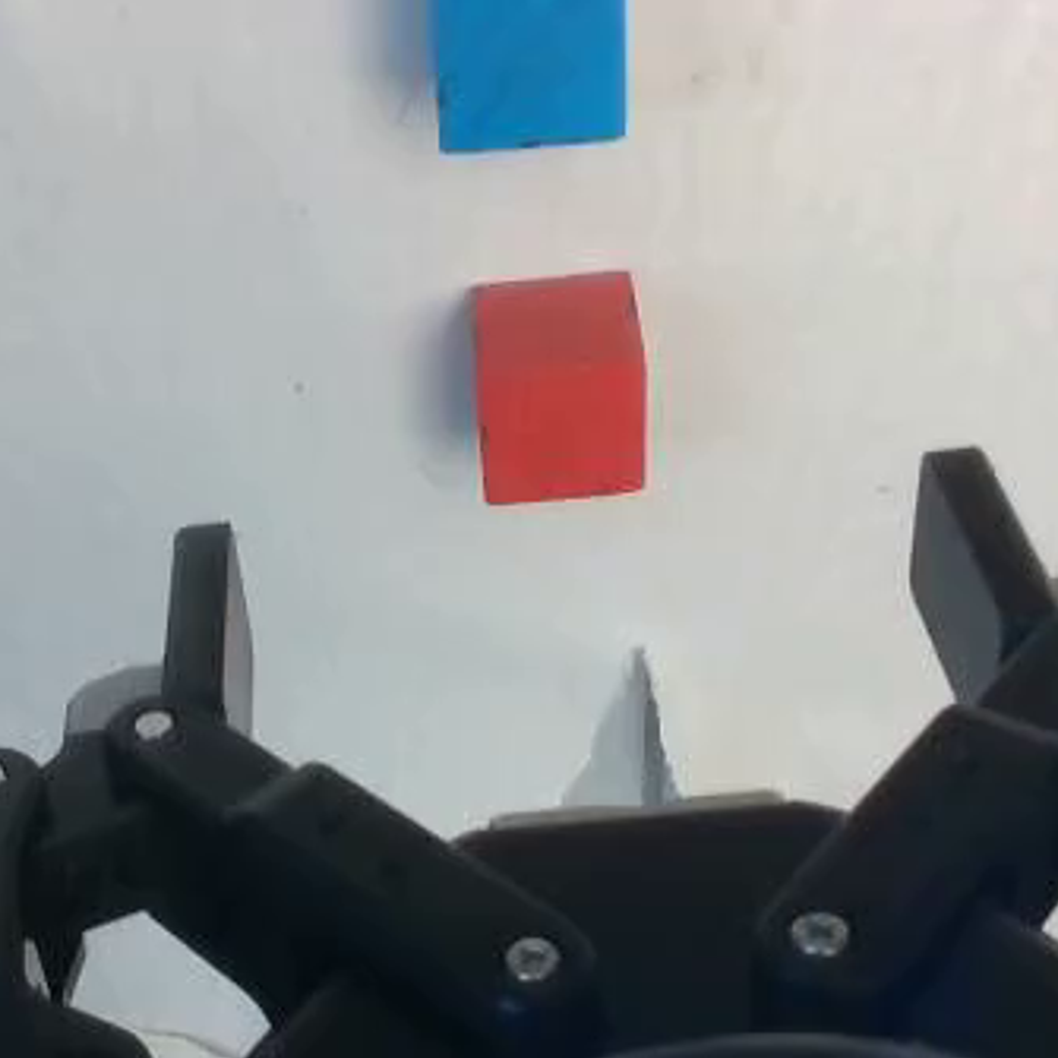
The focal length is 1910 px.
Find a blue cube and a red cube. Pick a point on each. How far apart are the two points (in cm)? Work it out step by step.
Blue cube: pixel (532, 67), depth ≈ 48.9 cm
Red cube: pixel (560, 342), depth ≈ 56.6 cm
Gap in the image plane ≈ 5.4 cm
Depth gap = 56.6 - 48.9 = 7.7 cm
Straight-line distance = √(gap in the image plane² + depth gap²) = √(5.4² + 7.7²) = 9.4 cm
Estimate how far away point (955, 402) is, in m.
0.622
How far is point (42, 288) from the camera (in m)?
0.598
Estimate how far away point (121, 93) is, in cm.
55.1
